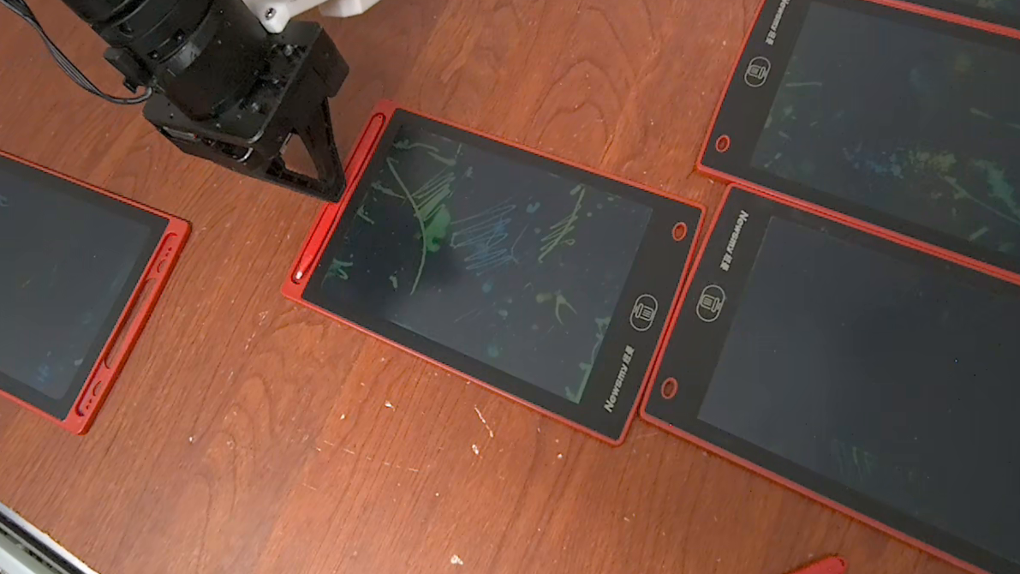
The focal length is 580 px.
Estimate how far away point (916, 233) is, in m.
0.318
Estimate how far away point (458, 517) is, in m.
0.309
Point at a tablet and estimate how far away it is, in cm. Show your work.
Pixel: (501, 259)
Opposite edges: (450, 370), (537, 152)
Size in pixels = √((537 - 450)² + (370 - 152)²) = 235 px
True size ≈ 13.8 cm
Depth = focal length × true size / size in pixels = 580 × 13.8 / 235 = 34.1 cm
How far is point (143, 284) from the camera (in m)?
0.370
